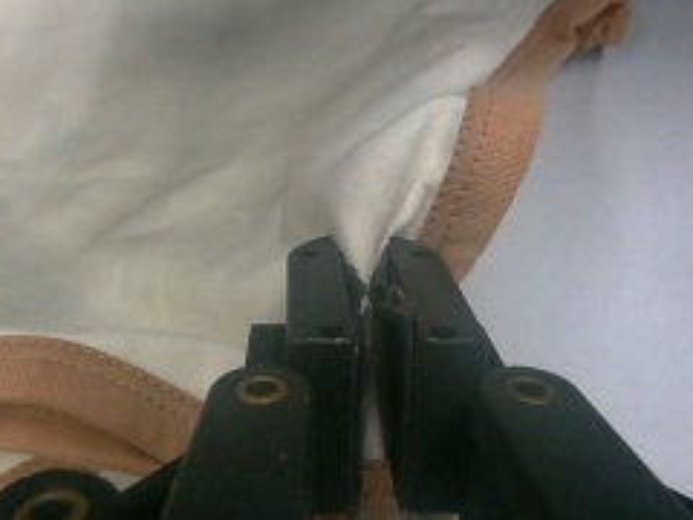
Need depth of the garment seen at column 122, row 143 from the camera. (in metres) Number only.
0.191
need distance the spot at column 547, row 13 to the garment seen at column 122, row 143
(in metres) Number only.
0.127
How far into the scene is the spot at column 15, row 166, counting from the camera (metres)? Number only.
0.193
